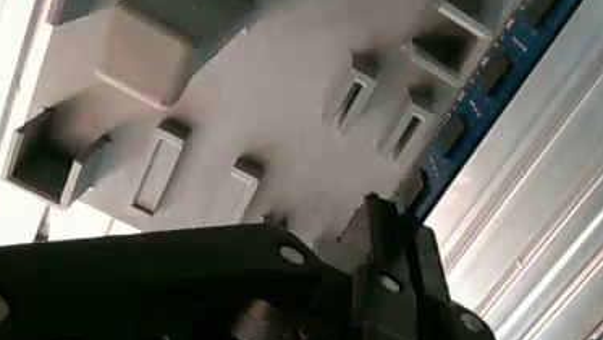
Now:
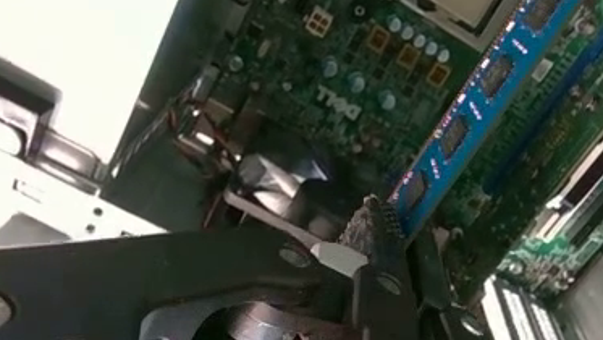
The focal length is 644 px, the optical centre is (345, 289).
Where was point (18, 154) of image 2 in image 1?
out of view
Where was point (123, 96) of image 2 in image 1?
out of view
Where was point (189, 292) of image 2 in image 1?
on the gripper
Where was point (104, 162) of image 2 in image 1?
out of view
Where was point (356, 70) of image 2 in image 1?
out of view
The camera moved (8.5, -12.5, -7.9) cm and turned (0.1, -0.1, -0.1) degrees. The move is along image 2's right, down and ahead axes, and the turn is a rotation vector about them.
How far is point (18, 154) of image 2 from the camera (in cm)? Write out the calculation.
Match in image 1: out of view, so can't triangulate
Depth by eye: about 20.8 cm
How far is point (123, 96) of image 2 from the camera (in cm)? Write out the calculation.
Match in image 1: out of view, so can't triangulate
Depth by eye: about 20.8 cm
